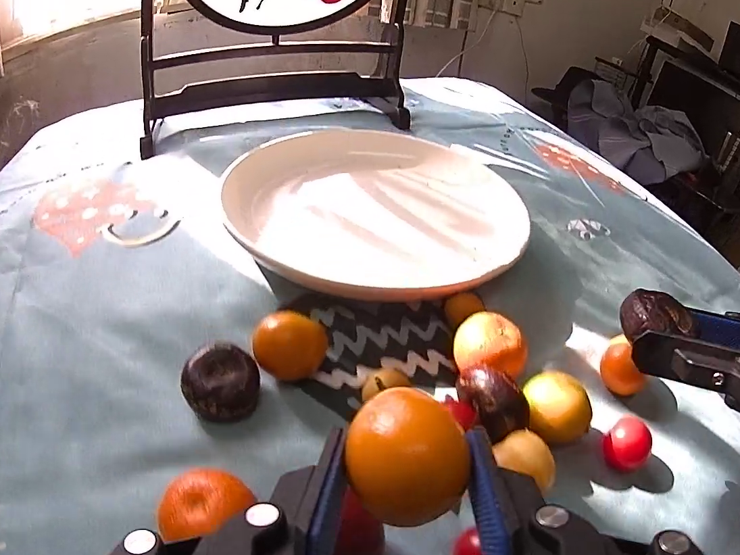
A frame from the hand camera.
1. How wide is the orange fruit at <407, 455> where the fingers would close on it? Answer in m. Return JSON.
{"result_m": 0.033}
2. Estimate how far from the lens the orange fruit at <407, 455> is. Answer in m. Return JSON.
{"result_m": 0.100}
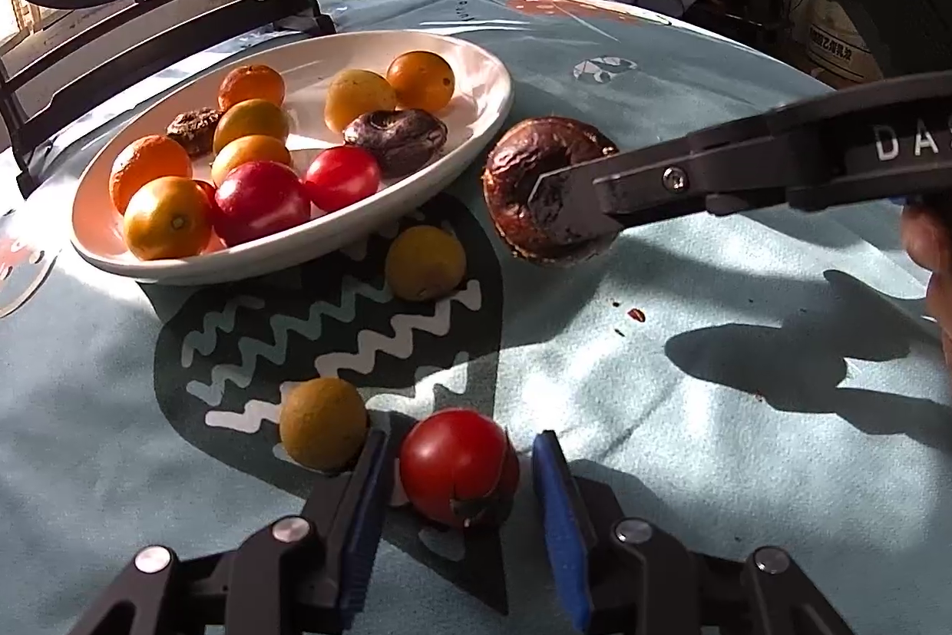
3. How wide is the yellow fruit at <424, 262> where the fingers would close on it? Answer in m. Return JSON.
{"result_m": 0.029}
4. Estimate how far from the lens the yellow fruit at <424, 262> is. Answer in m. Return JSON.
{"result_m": 0.161}
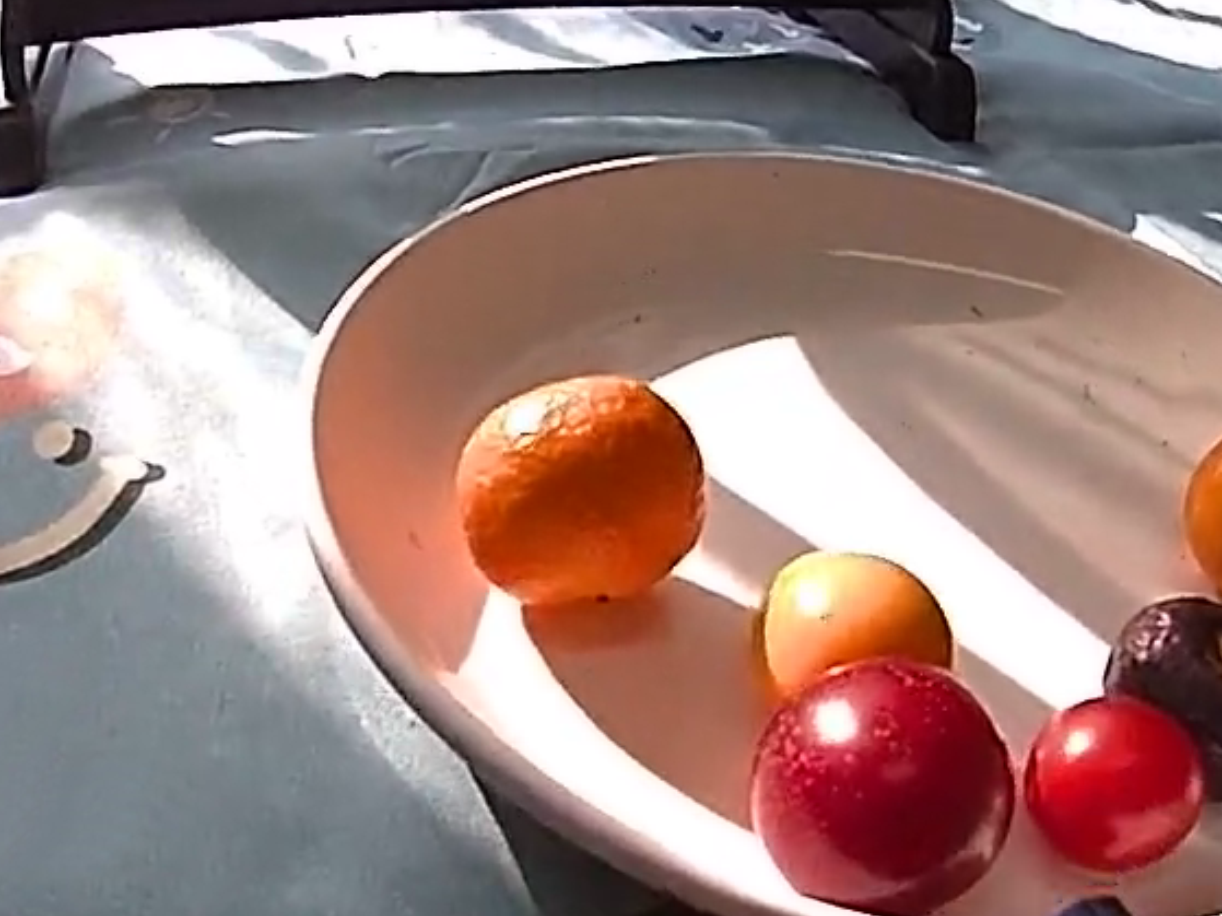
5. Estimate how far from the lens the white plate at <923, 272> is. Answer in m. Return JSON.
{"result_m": 0.358}
